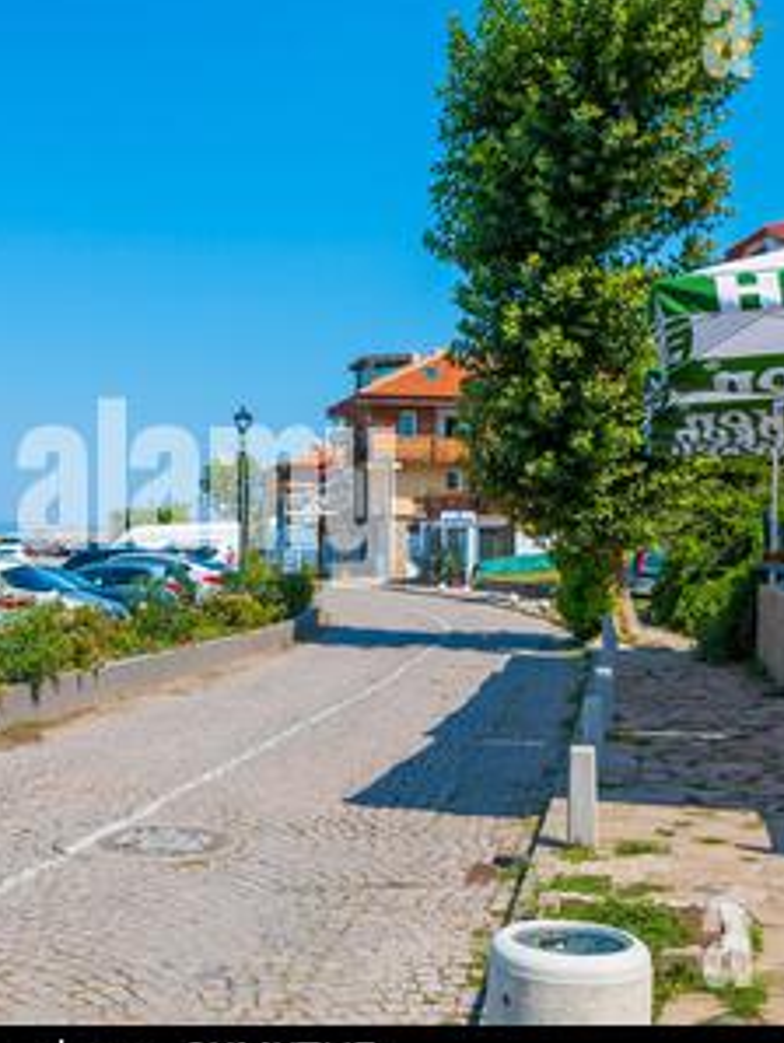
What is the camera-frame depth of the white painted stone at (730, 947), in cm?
536.7
